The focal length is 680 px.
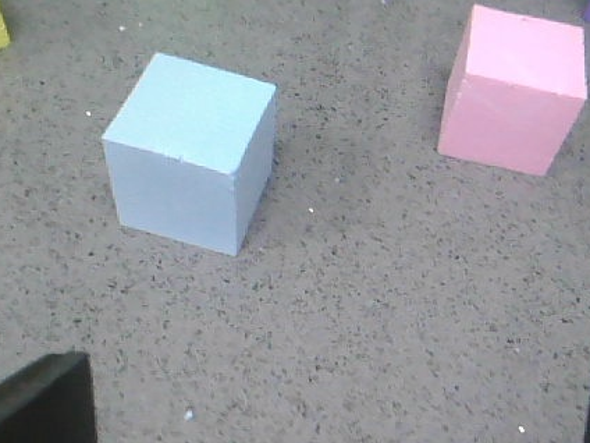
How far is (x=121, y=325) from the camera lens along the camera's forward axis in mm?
309

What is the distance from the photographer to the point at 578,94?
33.6 cm

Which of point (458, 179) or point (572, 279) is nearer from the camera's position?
point (572, 279)

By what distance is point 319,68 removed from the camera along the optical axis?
425 mm

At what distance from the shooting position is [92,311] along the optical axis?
0.312 metres

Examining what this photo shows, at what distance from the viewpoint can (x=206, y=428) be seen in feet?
0.926

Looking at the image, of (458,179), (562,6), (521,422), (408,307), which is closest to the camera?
(521,422)

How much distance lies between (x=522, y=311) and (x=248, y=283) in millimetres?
134

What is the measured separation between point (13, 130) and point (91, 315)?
0.125 meters

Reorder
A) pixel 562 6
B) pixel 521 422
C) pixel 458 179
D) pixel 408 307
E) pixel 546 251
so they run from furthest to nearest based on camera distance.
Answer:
pixel 562 6
pixel 458 179
pixel 546 251
pixel 408 307
pixel 521 422

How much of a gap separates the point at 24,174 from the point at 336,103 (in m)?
0.174

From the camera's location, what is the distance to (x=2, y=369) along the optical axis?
293 mm

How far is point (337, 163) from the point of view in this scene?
37.7cm

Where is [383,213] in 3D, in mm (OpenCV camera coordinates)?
(47, -4, 358)

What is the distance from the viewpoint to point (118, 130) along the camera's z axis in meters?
0.298

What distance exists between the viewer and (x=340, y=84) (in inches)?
16.44

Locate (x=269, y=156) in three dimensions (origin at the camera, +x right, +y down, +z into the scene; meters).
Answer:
(-0.013, -0.033, 0.350)

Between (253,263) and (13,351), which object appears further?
(253,263)

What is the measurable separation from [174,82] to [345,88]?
0.428 ft

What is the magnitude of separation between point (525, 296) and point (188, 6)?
28.1 cm

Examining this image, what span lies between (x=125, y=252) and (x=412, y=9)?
266mm

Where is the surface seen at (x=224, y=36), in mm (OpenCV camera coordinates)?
(-44, -116, 437)

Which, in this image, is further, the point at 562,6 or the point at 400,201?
the point at 562,6
